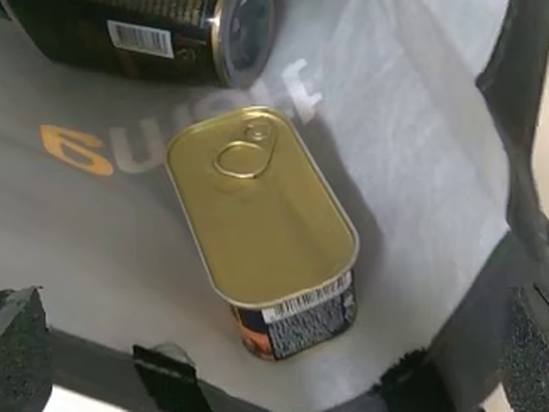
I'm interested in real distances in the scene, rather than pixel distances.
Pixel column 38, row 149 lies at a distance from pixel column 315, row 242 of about 17.5 cm.
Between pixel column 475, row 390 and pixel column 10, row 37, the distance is 31.8 cm.
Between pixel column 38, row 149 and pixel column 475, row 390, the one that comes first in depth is pixel column 475, row 390.
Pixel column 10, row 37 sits 39.3 cm from the camera.
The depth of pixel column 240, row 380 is 27.0 cm.
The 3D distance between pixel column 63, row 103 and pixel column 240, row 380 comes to 18.7 cm.
